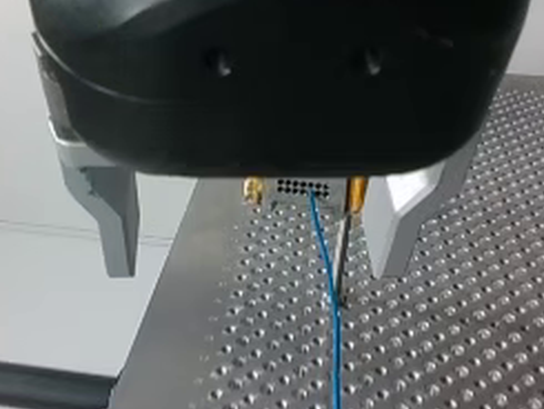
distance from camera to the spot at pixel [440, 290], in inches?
roughly 20.4 inches
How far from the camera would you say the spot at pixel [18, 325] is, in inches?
roughly 56.3 inches
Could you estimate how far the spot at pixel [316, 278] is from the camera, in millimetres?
roughly 519 millimetres
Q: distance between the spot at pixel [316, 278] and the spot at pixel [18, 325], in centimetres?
roughly 110.5 centimetres
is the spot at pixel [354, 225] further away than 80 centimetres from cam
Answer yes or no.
no
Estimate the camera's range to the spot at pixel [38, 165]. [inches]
roughly 63.1 inches
